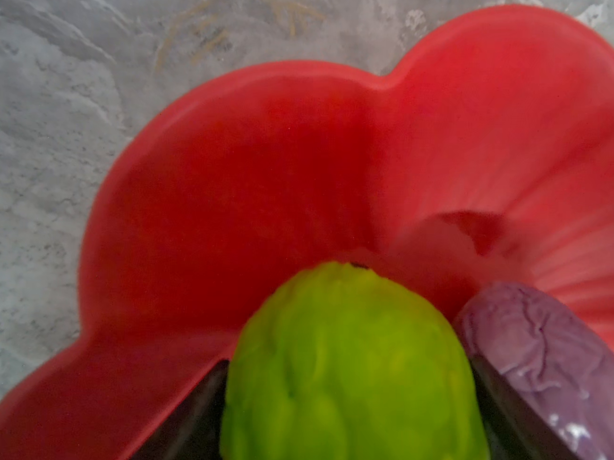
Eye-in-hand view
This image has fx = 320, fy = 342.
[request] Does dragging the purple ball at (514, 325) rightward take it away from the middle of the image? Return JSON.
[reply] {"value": "yes"}
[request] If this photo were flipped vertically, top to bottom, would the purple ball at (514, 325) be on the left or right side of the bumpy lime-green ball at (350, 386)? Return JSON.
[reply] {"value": "right"}
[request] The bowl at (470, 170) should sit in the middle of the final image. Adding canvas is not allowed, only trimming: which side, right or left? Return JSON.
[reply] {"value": "left"}
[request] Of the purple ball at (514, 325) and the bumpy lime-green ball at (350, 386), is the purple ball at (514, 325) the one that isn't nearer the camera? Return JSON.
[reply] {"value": "yes"}
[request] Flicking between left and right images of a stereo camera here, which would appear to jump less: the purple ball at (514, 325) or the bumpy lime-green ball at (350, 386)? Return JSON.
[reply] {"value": "the purple ball"}
